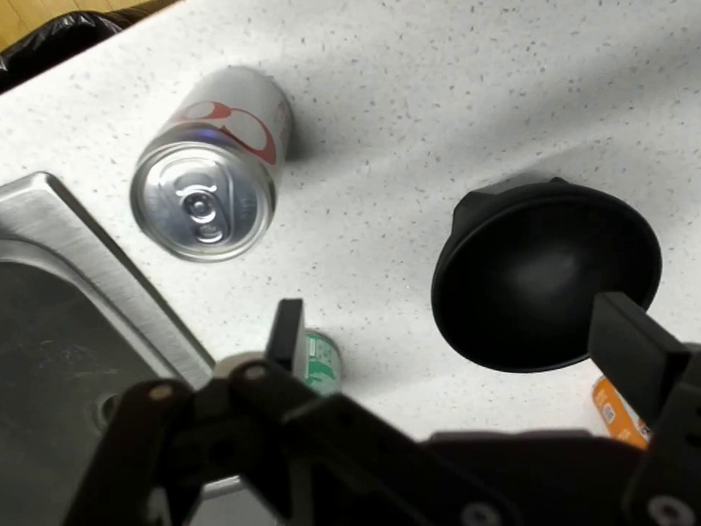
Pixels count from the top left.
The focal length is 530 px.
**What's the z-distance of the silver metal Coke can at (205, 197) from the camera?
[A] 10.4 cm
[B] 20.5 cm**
B

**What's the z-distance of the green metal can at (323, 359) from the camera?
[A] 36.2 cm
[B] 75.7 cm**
A

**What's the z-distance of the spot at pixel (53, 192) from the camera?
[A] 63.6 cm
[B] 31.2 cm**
B

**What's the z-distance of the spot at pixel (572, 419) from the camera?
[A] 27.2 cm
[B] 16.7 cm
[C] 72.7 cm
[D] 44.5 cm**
D

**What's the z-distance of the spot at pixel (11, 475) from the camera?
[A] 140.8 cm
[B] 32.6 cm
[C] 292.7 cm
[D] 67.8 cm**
D

